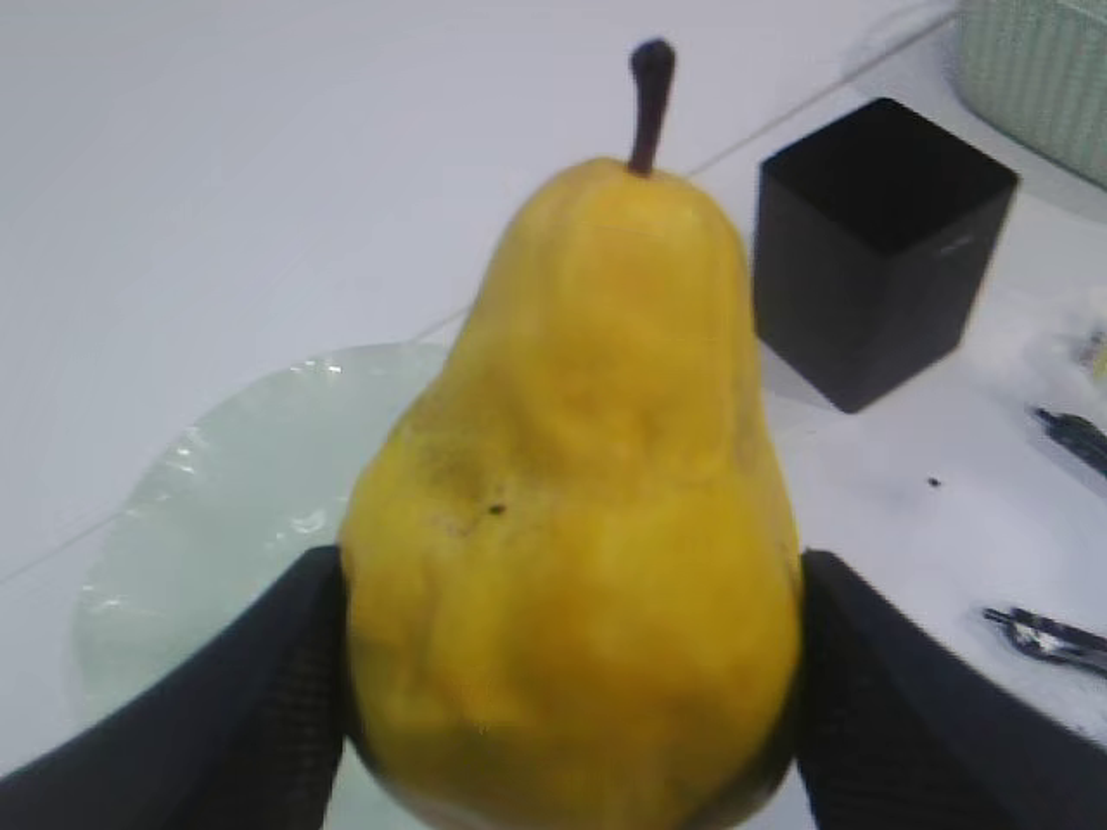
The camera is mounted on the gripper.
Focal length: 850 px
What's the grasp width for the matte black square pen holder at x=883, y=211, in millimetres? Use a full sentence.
The breadth of the matte black square pen holder at x=883, y=211 is about 100 millimetres.

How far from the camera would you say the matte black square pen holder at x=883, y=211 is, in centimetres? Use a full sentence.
The matte black square pen holder at x=883, y=211 sits 33.1 centimetres from the camera.

